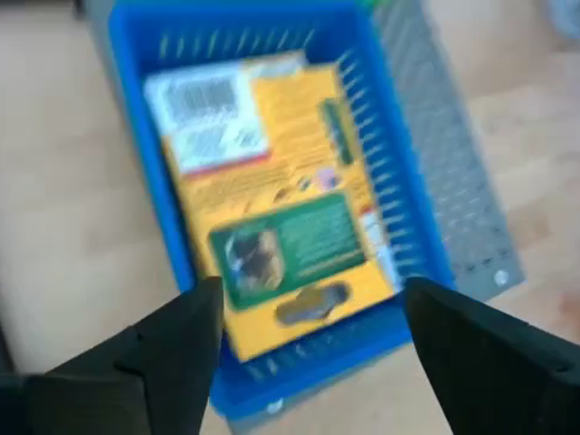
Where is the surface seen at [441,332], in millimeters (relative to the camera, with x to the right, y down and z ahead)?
(34, 26, 87)

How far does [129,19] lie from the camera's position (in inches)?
7.74

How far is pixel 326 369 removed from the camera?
203 millimetres

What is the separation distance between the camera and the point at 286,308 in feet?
0.659

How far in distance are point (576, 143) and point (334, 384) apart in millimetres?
468

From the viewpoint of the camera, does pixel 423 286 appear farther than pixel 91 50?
No

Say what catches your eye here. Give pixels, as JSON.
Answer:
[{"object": "yellow-orange packet", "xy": [277, 193]}]

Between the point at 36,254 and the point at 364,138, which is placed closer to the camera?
the point at 364,138

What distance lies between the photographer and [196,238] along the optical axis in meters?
0.193

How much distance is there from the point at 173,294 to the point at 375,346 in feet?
0.566

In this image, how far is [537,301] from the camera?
0.464 m

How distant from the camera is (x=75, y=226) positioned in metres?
0.294

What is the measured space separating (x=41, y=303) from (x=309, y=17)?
270 mm

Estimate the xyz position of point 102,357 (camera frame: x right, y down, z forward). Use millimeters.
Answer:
(-30, 22, 61)

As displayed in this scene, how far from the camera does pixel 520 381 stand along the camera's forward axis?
0.064 metres

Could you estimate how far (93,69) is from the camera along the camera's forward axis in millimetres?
317

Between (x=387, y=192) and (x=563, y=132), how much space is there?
0.433 meters

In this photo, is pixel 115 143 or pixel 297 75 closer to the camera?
pixel 297 75
